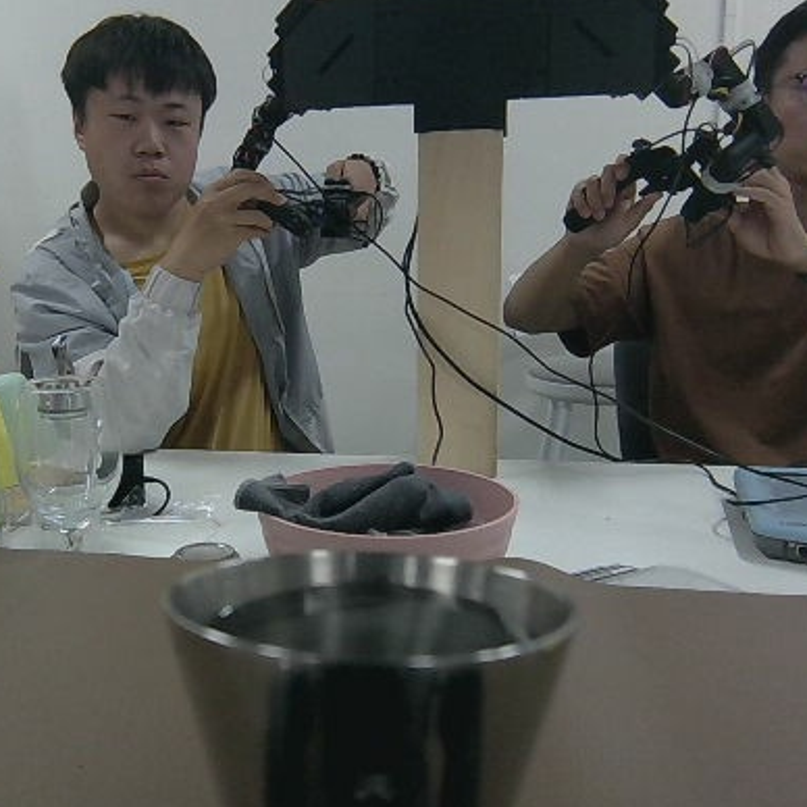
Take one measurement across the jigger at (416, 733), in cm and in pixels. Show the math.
True size ≈ 8.1 cm
Endpoints: (202, 733), (533, 733)
Apparent size = 533 - 202 = 331 px
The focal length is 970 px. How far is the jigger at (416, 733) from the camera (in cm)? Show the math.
Distance = focal length * true size / apparent size = 970 * 8.1 / 331 = 23.7 cm
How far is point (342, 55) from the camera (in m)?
1.07
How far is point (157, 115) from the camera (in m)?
1.24
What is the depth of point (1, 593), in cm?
53.7
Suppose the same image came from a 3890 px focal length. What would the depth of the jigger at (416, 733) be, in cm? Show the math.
Distance = focal length * true size / apparent size = 3890 * 8.1 / 331 = 95.2 cm
